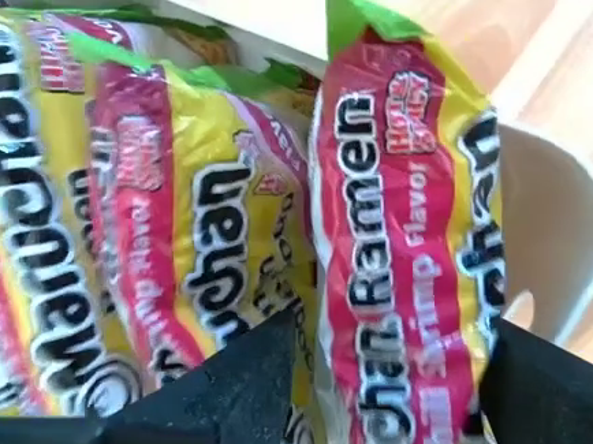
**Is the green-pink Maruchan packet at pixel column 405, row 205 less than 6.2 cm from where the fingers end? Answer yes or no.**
yes

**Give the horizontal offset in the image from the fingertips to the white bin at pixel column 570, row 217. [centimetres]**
right 7.7 cm

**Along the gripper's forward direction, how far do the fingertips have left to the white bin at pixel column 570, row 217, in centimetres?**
6.4 cm

